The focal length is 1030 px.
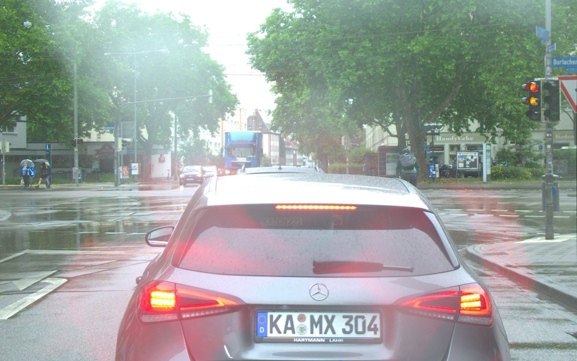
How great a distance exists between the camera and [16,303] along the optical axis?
11432 millimetres

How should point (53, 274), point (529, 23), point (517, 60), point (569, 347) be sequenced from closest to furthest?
point (569, 347) → point (53, 274) → point (529, 23) → point (517, 60)

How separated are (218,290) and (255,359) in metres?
0.32

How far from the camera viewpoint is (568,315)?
34.5 feet

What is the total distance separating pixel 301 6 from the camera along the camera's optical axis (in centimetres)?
6628

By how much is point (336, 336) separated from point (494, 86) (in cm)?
6996

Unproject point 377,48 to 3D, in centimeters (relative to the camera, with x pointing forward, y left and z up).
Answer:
(6054, -533, 750)

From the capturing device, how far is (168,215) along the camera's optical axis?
4.35m

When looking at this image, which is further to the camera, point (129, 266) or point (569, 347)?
point (569, 347)

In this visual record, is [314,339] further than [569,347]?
No

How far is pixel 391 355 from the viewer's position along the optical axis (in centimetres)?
414

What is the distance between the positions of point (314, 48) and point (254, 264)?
196 ft

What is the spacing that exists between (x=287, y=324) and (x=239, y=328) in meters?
0.20

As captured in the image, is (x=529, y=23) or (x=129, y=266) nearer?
(x=129, y=266)

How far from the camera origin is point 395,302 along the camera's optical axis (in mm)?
4142

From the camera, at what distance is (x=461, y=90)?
220 ft

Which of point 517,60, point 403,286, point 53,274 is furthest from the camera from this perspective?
point 517,60

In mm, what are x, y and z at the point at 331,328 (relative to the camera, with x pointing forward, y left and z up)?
(4248, -186, -620)

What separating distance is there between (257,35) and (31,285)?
53857 mm

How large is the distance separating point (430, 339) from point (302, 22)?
205ft

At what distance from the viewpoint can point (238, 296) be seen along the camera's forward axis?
13.8 feet

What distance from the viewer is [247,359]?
418 centimetres

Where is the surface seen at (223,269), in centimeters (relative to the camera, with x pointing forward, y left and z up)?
(425, 26, -38)
